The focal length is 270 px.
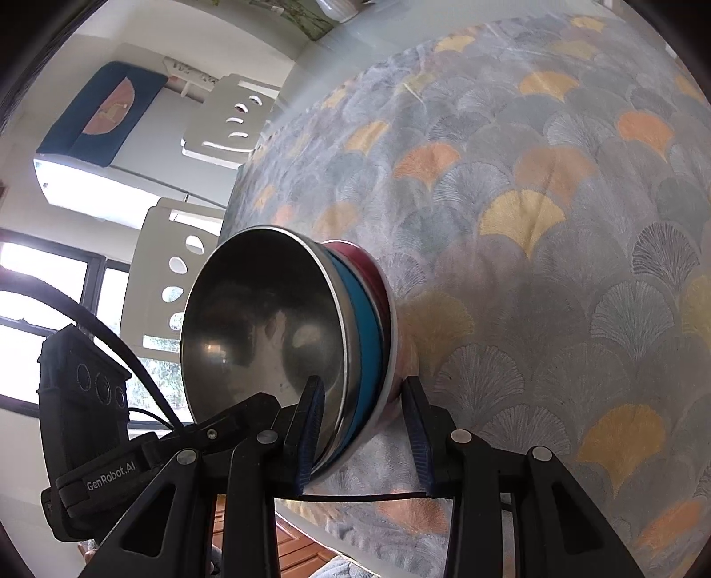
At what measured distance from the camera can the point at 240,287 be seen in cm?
15.8

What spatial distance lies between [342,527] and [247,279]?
21.9 centimetres

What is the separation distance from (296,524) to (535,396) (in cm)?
26.9

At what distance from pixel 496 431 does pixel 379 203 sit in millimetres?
192

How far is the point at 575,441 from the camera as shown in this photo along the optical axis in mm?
100

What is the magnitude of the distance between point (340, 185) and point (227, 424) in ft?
0.783

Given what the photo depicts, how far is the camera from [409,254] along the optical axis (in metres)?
0.192

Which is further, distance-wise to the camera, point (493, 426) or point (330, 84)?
point (330, 84)

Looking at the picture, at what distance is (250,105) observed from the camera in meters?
0.596

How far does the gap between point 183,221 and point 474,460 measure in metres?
0.676

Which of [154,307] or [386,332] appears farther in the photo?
[154,307]

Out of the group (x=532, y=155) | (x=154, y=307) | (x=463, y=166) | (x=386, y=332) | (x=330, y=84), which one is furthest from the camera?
(x=154, y=307)

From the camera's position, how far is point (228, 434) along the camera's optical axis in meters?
0.113

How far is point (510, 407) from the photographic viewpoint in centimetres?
13.0

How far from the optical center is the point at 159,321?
1.580 ft

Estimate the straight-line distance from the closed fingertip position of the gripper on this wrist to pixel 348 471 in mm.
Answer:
107

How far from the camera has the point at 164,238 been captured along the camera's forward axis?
19.21 inches

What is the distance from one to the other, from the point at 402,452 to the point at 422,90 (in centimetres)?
33.0

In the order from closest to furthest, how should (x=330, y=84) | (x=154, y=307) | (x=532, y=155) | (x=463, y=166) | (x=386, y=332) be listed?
(x=386, y=332)
(x=532, y=155)
(x=463, y=166)
(x=330, y=84)
(x=154, y=307)

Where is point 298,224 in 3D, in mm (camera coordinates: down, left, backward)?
(-100, 65, -289)

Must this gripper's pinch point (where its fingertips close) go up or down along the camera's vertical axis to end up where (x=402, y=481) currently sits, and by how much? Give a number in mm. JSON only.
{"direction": "down", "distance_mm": 77}

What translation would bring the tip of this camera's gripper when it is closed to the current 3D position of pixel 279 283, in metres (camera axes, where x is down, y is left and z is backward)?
(-0.055, 0.048, -0.031)

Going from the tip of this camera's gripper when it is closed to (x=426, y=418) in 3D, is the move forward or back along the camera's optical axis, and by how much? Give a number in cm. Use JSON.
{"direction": "back", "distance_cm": 4.4}

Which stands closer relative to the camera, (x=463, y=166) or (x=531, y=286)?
(x=531, y=286)

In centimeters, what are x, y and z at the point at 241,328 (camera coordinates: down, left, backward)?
(0.9, 7.5, -16.8)

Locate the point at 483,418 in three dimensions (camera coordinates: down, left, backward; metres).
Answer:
(0.060, -0.072, -0.139)

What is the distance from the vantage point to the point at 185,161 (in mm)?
847
